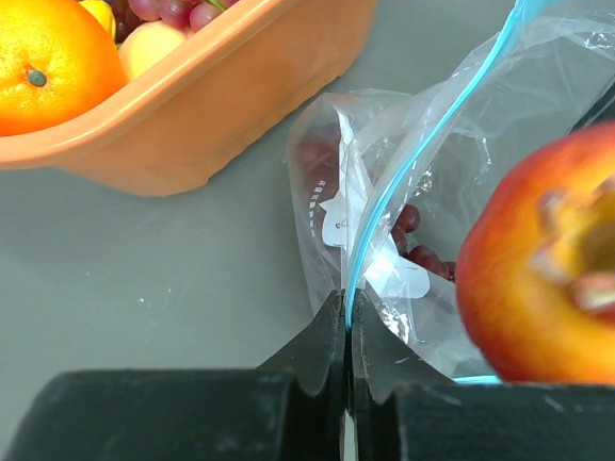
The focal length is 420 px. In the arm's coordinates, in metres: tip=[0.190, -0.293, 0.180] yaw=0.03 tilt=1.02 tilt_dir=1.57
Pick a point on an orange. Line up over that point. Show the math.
Orange: at (60, 64)
Going straight down, the gripper lands at: (344, 304)
Error right in the image: about -0.123 m
Error up in the image: about 0.102 m
Image right, in the arm's axes = (cos(yaw), sin(yaw)) = (cos(0.03), sin(0.03)) = (1.000, 0.030)
Image up, in the arm's axes = (-sin(yaw), cos(yaw)) = (-0.030, 1.000)
Move = error right * image right + error up * image up = -0.123 * (1.000, 0.030) + 0.102 * (-0.030, 1.000) = (-0.126, 0.098) m
Target = tip + move = (0.190, -0.293) + (-0.126, 0.098) = (0.064, -0.195) m
Length of the move = sqrt((-0.126)^2 + 0.098^2) = 0.160 m
Lined up already (within 0.02 m)? 0.160 >= 0.02, so no
